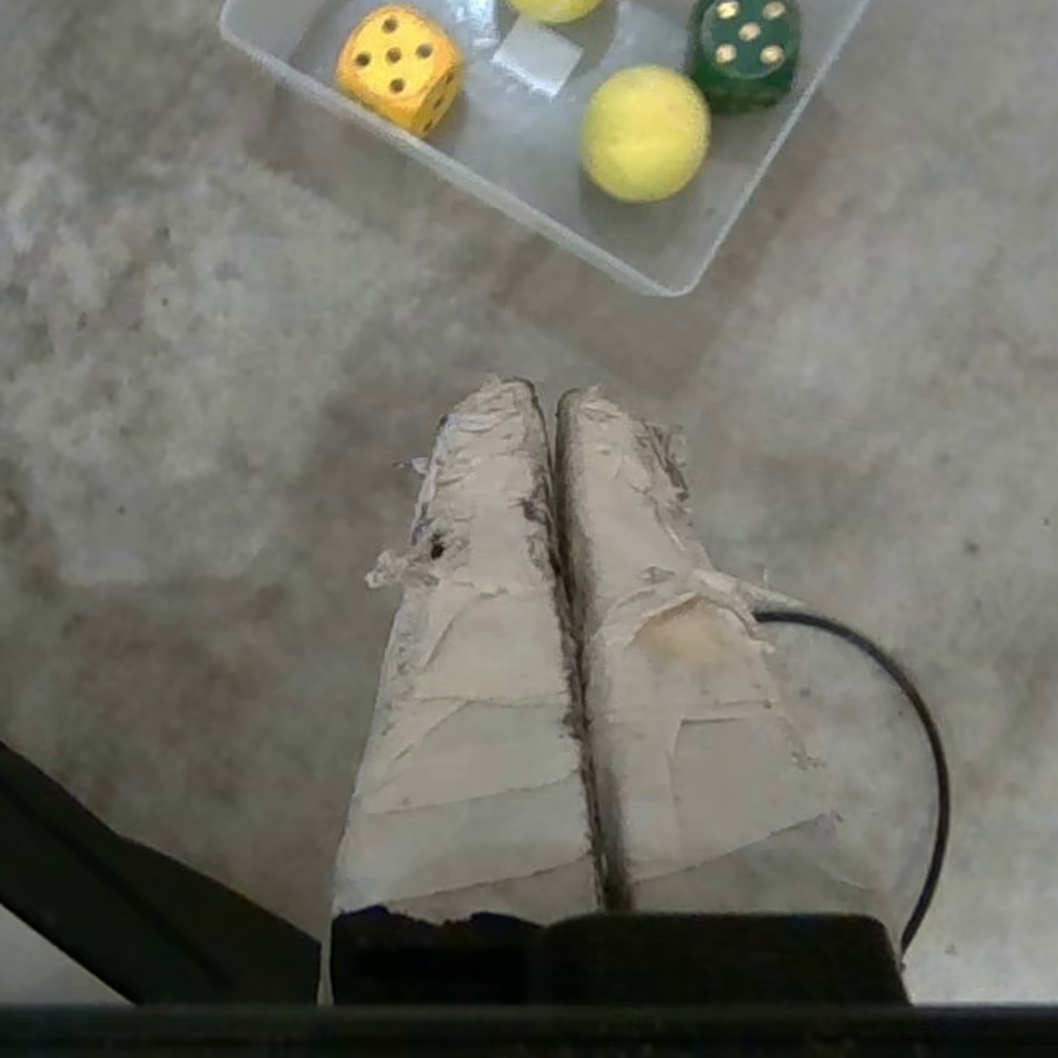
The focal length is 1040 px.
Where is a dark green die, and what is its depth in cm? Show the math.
Position in the image: (744, 16)
Opposite edges: (690, 48), (799, 48)
Size in pixels = 799 - 690 = 109 px
Actual size ≈ 5.3 cm
Distance from the camera = focal length · actual size / size in pixels = 1040 · 5.3 / 109 = 50.6 cm
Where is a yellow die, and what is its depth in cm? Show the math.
Position in the image: (400, 57)
Opposite edges: (353, 34), (453, 98)
Size in pixels = √((453 - 353)² + (98 - 34)²) = 119 px
Actual size ≈ 5.9 cm
Distance from the camera = focal length · actual size / size in pixels = 1040 · 5.9 / 119 = 51.6 cm
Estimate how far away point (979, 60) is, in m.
0.55
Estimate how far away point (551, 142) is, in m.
0.56
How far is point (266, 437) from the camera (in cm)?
57.6
